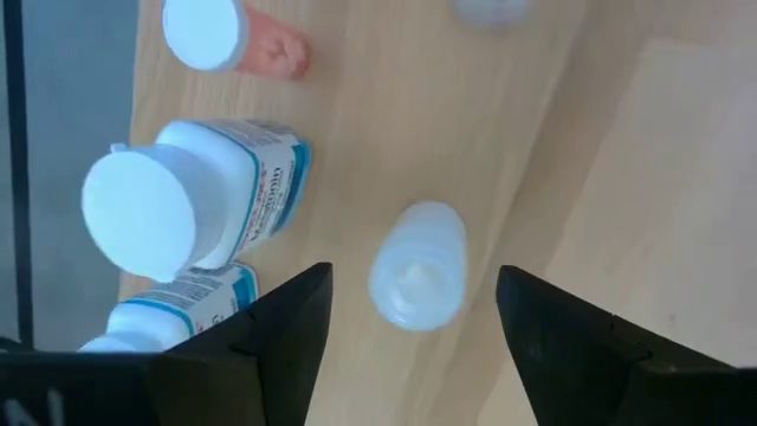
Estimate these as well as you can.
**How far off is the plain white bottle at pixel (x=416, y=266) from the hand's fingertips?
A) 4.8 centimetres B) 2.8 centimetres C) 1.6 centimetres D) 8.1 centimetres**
B)

